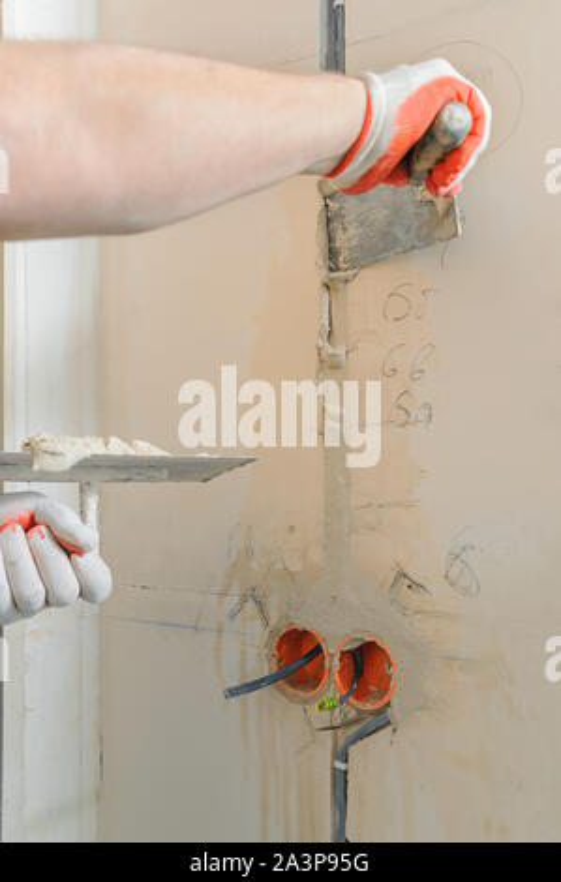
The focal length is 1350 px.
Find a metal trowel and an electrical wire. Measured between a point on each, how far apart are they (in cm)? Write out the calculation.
Metal trowel: at (398, 205), depth ≈ 121.7 cm
Electrical wire: at (344, 770), depth ≈ 124.9 cm
Gap in the image plane ≈ 51.8 cm
Depth gap = 124.9 - 121.7 = 3.2 cm
Straight-line distance = √(gap in the image plane² + depth gap²) = √(51.8² + 3.2²) = 51.9 cm
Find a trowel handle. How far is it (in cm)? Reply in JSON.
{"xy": [439, 139], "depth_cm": 107.8}
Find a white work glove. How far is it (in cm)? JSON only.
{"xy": [408, 126], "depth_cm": 105.5}
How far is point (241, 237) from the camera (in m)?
1.365
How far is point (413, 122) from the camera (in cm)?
105.9
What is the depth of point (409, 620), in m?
1.205
